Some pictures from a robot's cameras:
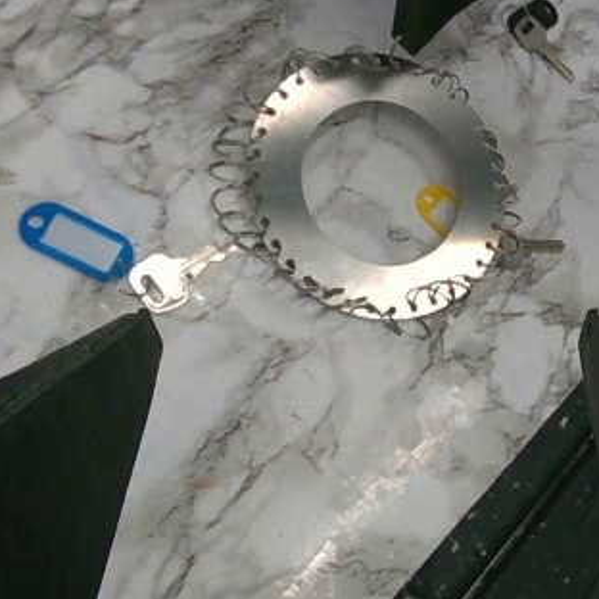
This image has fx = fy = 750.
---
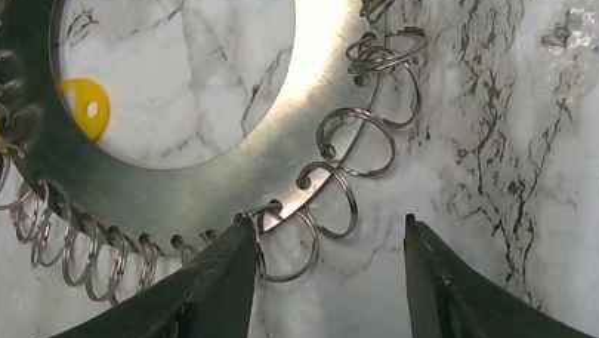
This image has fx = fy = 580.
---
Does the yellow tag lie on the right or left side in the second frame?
Left
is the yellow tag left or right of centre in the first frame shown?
Right
